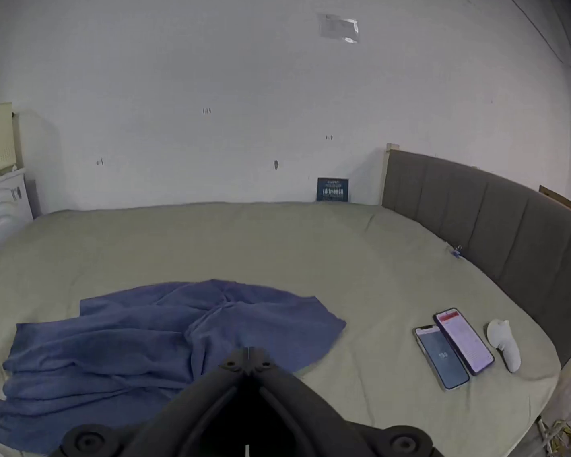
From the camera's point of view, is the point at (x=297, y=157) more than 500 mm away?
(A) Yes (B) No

(A) Yes

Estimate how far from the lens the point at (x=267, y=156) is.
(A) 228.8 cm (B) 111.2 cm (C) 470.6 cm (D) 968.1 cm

(B) 111.2 cm

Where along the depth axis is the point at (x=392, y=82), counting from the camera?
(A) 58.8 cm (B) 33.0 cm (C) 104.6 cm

(C) 104.6 cm

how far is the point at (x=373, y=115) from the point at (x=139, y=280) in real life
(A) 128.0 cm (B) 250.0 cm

(A) 128.0 cm

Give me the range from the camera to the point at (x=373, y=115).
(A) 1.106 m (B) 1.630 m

(A) 1.106 m

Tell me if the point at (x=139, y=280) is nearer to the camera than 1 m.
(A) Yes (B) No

(A) Yes

